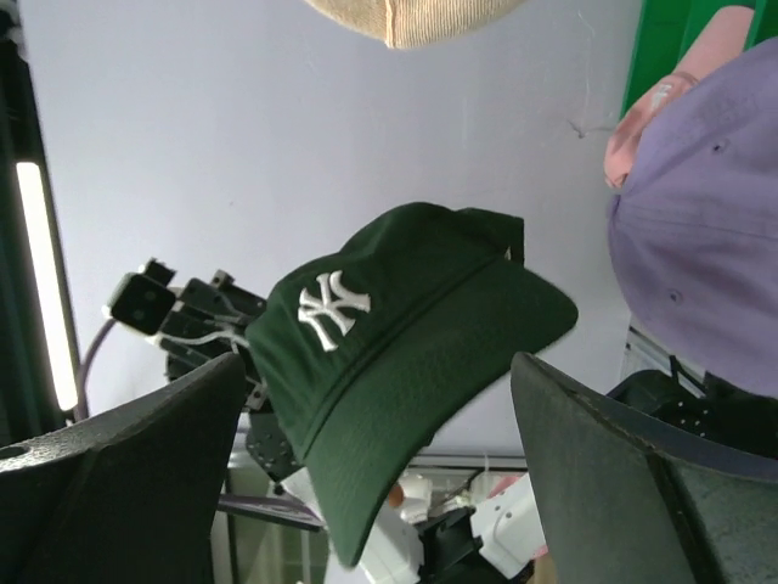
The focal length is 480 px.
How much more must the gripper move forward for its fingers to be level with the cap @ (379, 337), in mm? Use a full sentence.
The approach-axis offset between the TCP and the cap @ (379, 337) is 53 millimeters.

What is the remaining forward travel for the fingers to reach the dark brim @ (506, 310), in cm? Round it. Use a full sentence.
The fingertips would draw even with the dark brim @ (506, 310) after a forward move of 6 centimeters.

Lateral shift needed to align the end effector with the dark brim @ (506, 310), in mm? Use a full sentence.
The lateral offset of the dark brim @ (506, 310) from the gripper fingertips is 60 millimeters right.

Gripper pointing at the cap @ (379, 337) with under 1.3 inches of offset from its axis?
no

